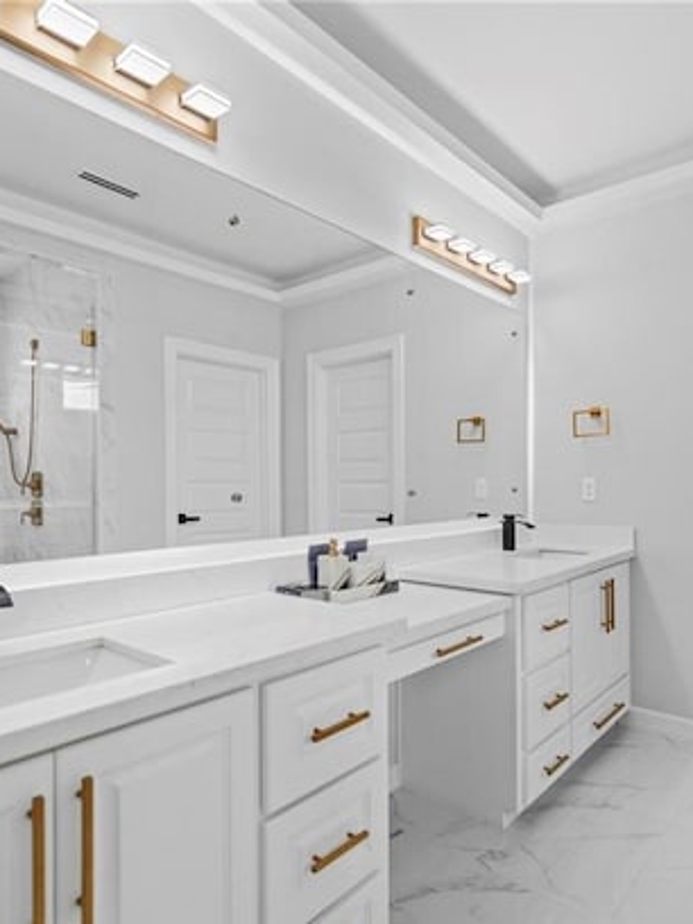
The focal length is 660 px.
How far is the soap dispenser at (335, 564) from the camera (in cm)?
195.0
